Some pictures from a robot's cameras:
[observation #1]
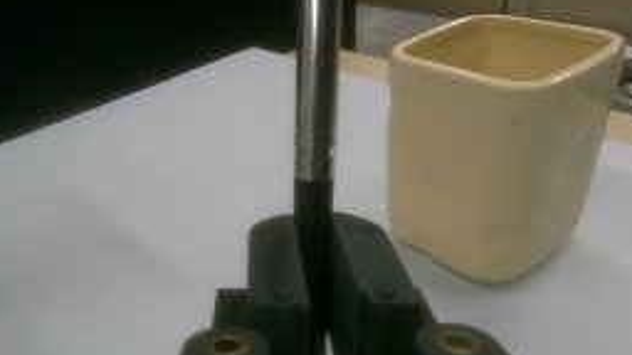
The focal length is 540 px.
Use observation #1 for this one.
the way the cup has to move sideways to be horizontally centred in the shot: left.
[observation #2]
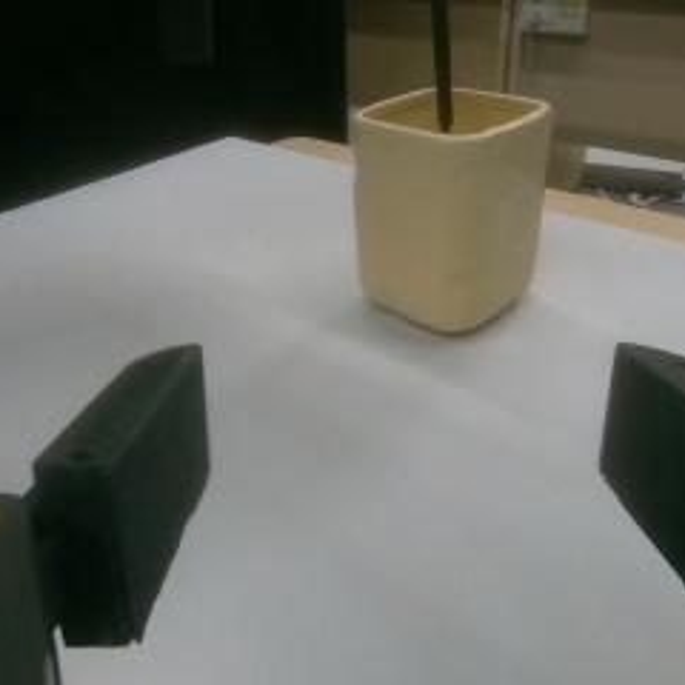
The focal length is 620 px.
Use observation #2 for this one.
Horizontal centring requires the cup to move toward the left.
